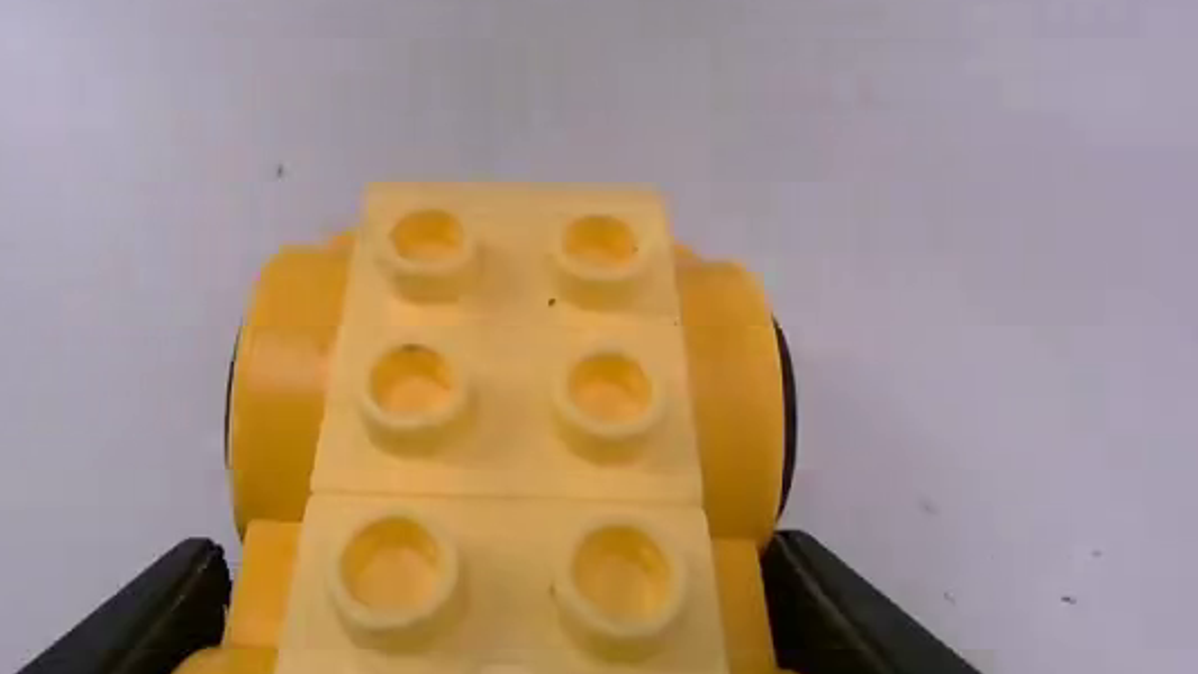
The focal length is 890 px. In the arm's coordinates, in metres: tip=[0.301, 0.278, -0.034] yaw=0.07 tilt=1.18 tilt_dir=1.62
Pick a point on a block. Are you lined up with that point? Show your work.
Block: at (486, 645)
Spot straight below the gripper: (503, 587)
Error right in the picture ≈ -0.002 m
Error up in the picture ≈ -0.017 m
Picture right, in the arm's axes = (cos(yaw), sin(yaw)) = (cos(0.07), sin(0.07)) = (0.998, 0.070)
Picture up, in the arm's axes = (-sin(yaw), cos(yaw)) = (-0.070, 0.998)
Move = error right * picture right + error up * picture up = -0.002 * (0.998, 0.070) + (-0.017) * (-0.070, 0.998) = (-0.001, -0.017) m
New position = tip + move = (0.301, 0.278) + (-0.001, -0.017) = (0.300, 0.261) m
Length of the move = sqrt((-0.001)^2 + (-0.017)^2) = 0.017 m
Lined up (within 0.02 m)? 0.017 < 0.02, so yes
